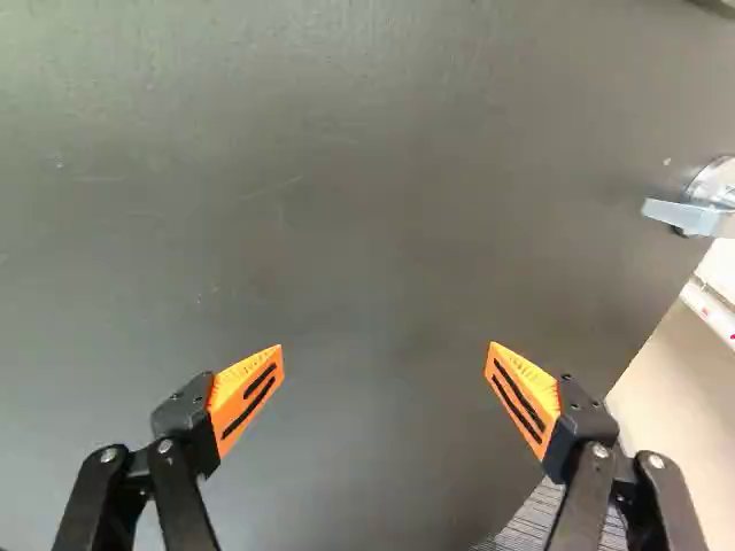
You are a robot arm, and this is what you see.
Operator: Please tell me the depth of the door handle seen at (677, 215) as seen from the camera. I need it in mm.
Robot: 240
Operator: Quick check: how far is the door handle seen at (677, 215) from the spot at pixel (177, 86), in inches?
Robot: 15.4
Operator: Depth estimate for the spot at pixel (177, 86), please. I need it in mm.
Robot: 143
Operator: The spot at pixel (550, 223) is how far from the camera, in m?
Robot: 0.246
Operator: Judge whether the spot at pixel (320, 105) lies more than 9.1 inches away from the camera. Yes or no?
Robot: No
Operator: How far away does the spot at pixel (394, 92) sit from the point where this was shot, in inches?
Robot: 6.6
